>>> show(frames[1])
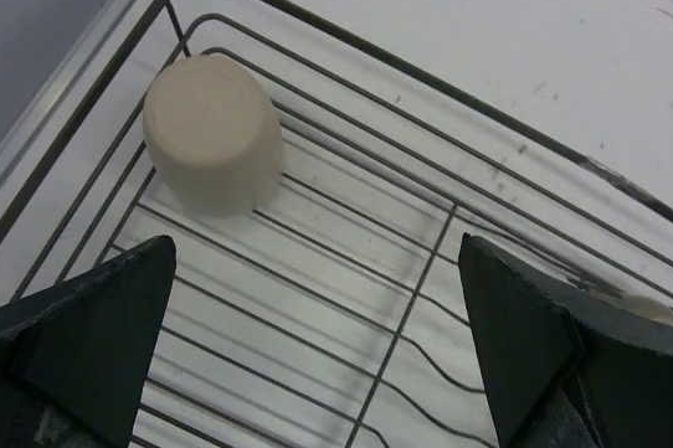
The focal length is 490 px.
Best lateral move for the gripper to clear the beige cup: right.
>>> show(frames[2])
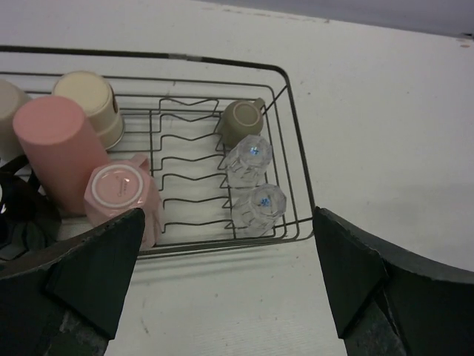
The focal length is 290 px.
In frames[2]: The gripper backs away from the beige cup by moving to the right.
